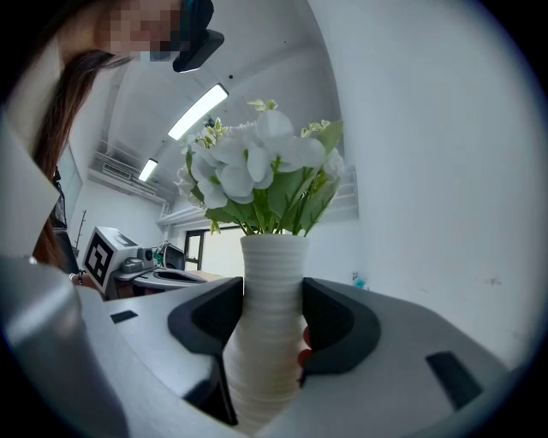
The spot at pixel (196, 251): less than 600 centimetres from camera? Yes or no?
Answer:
Yes
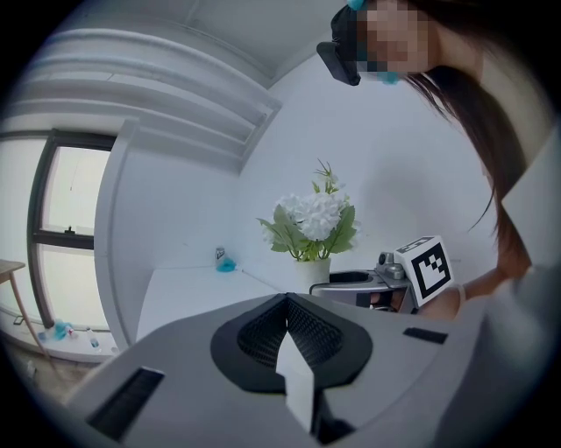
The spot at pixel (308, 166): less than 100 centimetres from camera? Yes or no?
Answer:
Yes
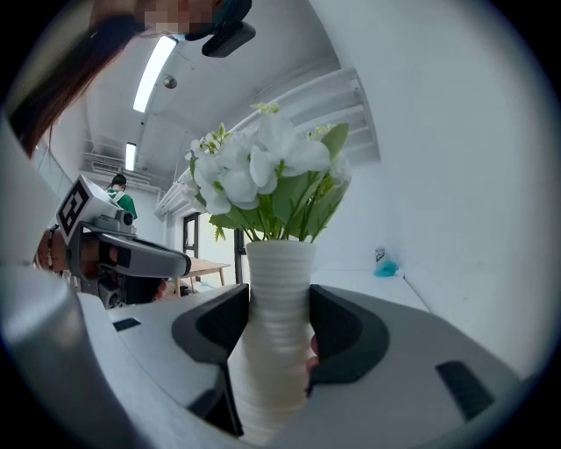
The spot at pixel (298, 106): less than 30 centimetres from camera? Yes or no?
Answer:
No
